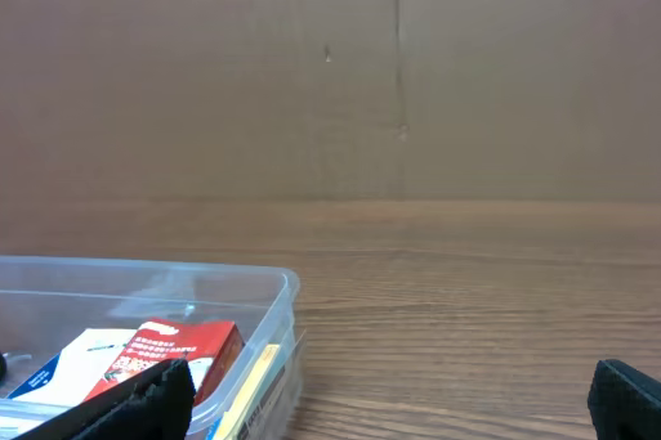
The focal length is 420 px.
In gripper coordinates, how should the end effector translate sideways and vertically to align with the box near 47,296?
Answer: left: 29.2 cm / down: 12.8 cm
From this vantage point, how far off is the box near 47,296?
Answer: 35.5 cm
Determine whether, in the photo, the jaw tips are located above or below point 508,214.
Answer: below
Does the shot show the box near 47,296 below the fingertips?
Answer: no
